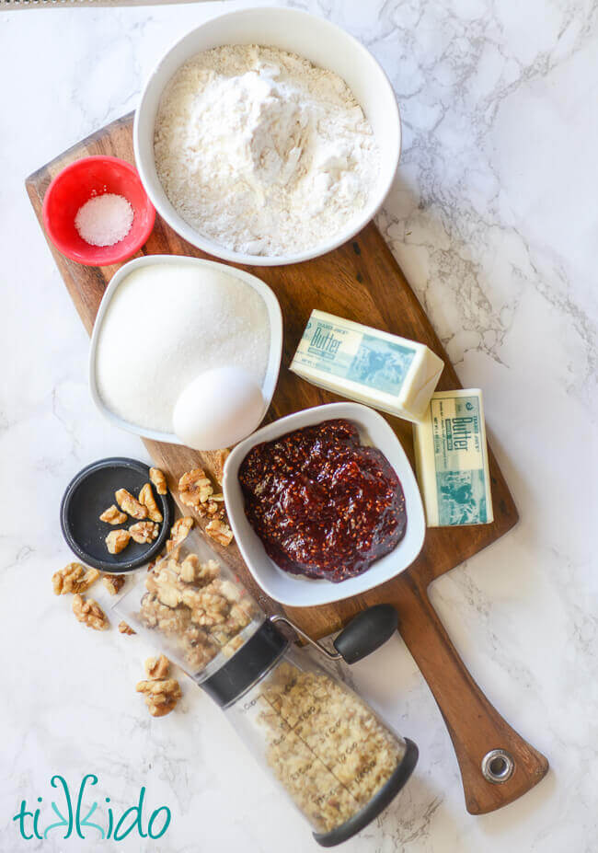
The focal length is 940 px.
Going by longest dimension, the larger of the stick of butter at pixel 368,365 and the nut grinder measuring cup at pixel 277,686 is the nut grinder measuring cup.
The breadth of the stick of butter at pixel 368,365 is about 1.6 inches.
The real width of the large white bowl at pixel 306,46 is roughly 5.8 inches.
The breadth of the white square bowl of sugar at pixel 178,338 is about 4.6 inches.
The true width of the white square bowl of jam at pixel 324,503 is 4.5 inches.
